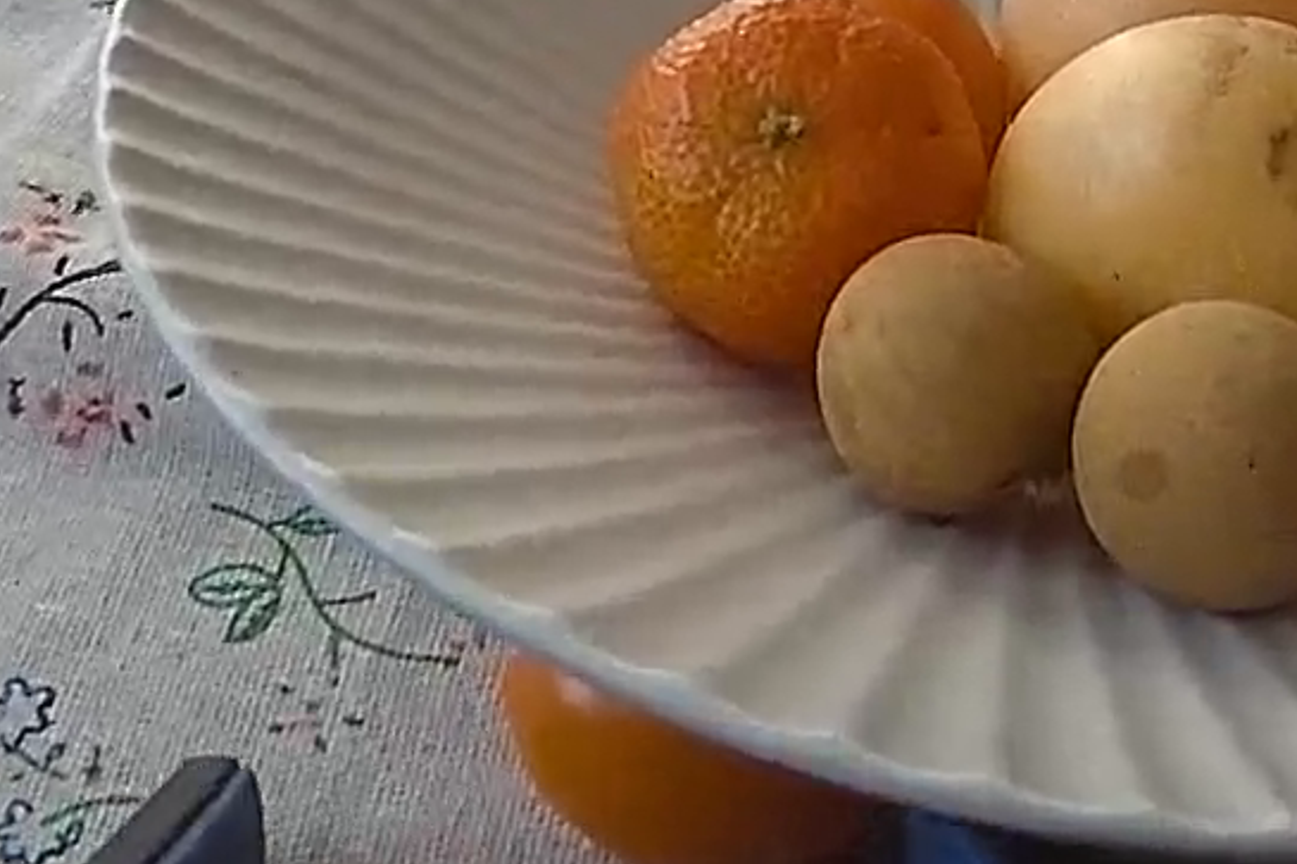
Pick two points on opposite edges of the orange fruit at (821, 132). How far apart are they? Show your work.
Actual span: about 3.8 cm
Edge pixels: (644, 279), (932, 41)
Span in pixels = sqrt((932 - 644)^2 + (279 - 41)^2) = 374 px
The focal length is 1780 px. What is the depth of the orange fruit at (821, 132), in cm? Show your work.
Distance = focal length * actual span / span in pixels = 1780 * 3.8 / 374 = 18.1 cm
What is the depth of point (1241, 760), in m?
0.108
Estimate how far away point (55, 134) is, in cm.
24.9
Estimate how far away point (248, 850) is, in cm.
12.6
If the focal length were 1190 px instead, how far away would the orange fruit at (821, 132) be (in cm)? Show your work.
Distance = focal length * actual span / span in pixels = 1190 * 3.8 / 374 = 12.1 cm
